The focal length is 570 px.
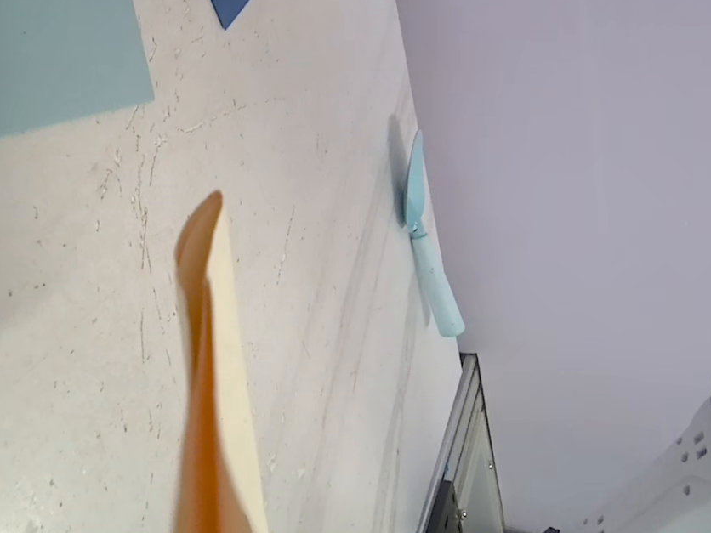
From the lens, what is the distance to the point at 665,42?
0.64 meters

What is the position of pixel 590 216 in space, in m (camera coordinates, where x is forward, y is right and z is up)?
(0.726, 0.251, 0.057)

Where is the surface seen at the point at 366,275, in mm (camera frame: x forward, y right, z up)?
(486, 3, -6)

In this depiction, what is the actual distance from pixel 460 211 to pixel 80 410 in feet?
1.99

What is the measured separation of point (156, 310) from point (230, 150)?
102 mm

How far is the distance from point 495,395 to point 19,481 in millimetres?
754

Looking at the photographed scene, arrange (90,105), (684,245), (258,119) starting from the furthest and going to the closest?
(684,245) > (258,119) > (90,105)

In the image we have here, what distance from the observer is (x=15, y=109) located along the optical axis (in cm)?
17.5

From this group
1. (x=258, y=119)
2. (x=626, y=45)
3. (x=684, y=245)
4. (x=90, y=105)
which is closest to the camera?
(x=90, y=105)

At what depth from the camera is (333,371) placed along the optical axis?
16.40 inches

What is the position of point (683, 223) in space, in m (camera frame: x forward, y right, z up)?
(0.711, 0.333, 0.048)

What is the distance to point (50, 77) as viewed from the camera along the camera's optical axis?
0.620 feet

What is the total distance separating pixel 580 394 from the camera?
83.7cm

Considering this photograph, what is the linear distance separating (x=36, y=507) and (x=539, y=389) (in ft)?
2.46

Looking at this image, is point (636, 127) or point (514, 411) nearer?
point (636, 127)

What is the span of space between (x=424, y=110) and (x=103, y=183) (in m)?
0.54

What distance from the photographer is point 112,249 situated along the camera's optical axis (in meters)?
0.22

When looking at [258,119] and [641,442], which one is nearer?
[258,119]

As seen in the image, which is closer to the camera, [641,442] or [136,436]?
[136,436]

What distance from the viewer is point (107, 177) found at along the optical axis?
218 mm

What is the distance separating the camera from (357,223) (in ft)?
1.57

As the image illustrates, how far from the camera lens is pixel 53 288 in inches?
7.47

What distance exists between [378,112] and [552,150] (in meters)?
0.25
